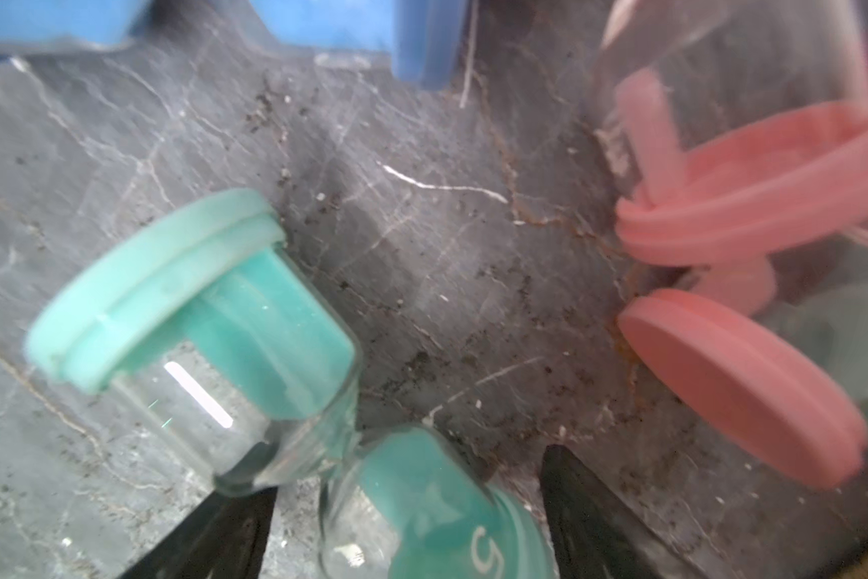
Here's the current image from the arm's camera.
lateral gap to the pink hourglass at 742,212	58 millimetres right.
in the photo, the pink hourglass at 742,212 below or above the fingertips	Above.
